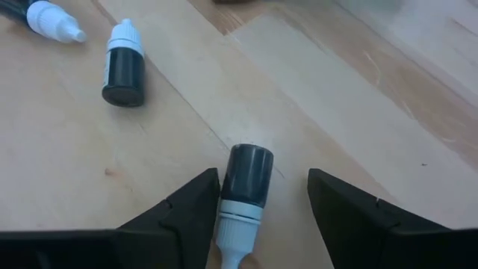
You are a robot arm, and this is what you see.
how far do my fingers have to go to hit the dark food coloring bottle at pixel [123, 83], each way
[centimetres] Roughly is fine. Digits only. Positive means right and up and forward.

[-6, 4, 1]

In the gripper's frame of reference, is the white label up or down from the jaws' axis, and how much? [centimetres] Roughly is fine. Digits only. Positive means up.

5

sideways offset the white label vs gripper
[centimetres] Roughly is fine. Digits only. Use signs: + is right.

-7

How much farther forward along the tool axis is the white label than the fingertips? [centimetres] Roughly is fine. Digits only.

2

